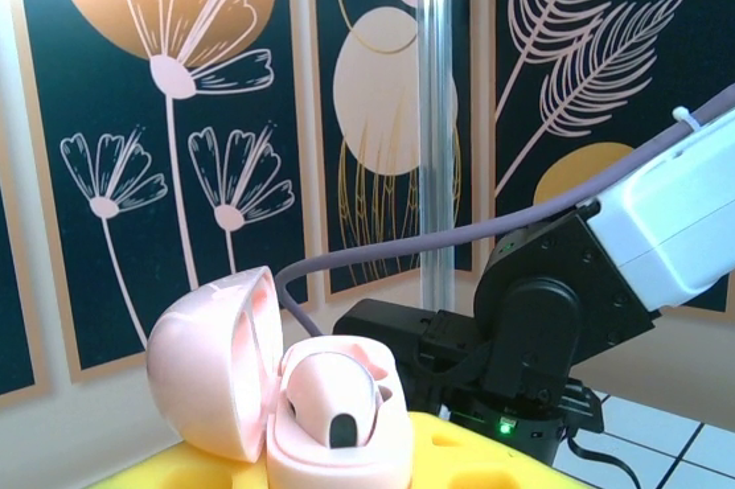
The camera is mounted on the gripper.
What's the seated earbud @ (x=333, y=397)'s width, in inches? Maybe 0.5 in.
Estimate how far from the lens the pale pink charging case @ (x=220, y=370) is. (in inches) Estimated at 2.6 in.
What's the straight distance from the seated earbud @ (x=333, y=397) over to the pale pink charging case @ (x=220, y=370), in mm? About 15 mm, straight-line.
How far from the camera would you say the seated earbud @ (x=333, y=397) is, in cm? Looks like 6.8 cm.
